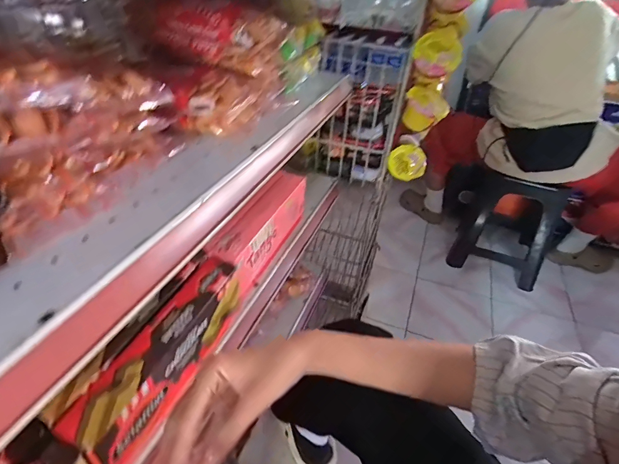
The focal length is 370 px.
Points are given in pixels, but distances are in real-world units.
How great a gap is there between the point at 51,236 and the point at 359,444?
42.2 cm

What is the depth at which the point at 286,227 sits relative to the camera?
0.543 meters

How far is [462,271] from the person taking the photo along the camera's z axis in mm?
1502

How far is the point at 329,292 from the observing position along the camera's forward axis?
129.0cm

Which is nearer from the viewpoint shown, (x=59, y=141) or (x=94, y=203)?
(x=59, y=141)

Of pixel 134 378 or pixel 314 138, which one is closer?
pixel 134 378

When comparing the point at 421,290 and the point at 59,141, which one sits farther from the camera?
the point at 421,290

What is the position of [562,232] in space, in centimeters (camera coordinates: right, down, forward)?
(106.2, 0.4, 155.9)

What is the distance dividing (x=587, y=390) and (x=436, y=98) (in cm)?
50.6

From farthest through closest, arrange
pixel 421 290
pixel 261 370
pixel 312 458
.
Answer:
pixel 421 290
pixel 312 458
pixel 261 370

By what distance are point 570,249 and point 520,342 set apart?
1483mm

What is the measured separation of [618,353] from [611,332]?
0.224 ft

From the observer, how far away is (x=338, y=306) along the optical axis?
4.037 feet

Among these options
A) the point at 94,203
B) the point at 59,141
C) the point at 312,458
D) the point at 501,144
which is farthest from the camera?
the point at 501,144

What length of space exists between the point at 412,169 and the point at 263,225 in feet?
1.129

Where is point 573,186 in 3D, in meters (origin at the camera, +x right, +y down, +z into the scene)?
(0.926, -0.159, 1.301)

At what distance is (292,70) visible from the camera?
53.1 centimetres

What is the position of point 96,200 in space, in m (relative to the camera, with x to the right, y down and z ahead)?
(-0.163, -0.024, 0.285)

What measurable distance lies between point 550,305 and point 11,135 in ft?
5.251

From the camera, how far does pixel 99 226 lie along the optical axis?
0.272m

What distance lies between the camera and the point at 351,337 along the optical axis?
36.3 cm

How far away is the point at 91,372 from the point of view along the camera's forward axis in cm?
31.1

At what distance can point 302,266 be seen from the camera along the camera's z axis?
849 millimetres
